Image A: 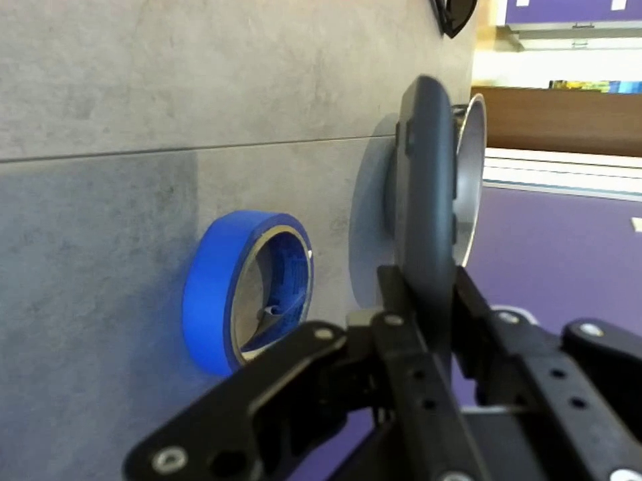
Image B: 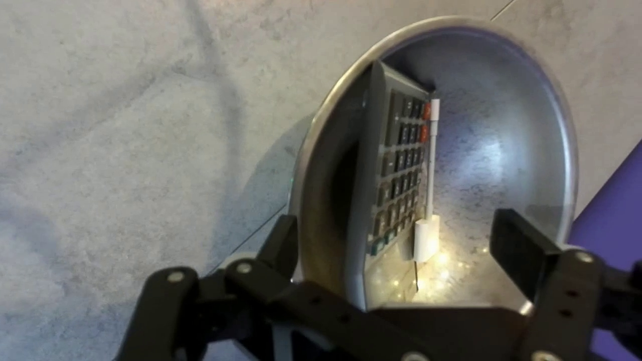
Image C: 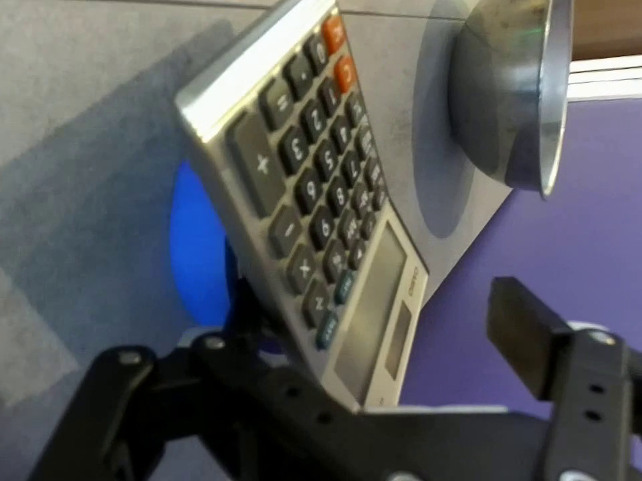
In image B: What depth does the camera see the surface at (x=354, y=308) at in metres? 0.088 metres.
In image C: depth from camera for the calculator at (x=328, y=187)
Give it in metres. 0.149 metres.
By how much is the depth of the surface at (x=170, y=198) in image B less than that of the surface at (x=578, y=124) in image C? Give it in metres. 0.925 metres.
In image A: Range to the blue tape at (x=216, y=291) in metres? 0.231 metres.
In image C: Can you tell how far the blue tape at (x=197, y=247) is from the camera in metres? 0.148 metres.
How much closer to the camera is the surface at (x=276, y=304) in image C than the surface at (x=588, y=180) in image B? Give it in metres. 0.253 metres.
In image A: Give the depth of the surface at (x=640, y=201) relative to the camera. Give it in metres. 1.383 metres.
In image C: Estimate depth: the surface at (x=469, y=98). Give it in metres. 0.395 metres.
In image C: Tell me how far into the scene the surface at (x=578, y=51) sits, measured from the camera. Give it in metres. 2.571 metres.
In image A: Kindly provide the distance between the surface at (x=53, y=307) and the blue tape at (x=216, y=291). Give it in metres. 0.072 metres.
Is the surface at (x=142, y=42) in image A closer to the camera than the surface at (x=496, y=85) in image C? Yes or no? Yes.
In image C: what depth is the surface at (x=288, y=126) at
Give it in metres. 0.126 metres.
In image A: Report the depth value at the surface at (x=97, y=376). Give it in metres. 0.199 metres.
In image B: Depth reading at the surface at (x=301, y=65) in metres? 0.228 metres.
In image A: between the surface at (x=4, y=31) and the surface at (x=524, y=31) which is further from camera The surface at (x=524, y=31).
